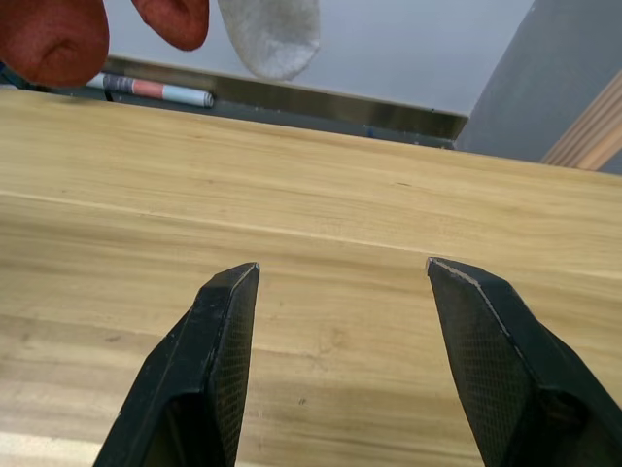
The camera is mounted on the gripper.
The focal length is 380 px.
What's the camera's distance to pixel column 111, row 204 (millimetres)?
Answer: It's 277 mm away.
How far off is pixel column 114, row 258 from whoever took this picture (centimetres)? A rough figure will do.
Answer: Maybe 25 cm.
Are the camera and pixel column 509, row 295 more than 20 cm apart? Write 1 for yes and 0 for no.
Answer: 0
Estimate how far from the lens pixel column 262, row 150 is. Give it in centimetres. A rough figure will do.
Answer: Maybe 33 cm.
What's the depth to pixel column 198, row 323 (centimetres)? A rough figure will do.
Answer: Estimated at 7 cm.
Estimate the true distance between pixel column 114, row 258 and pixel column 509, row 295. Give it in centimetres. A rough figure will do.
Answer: Best guess: 24 cm.
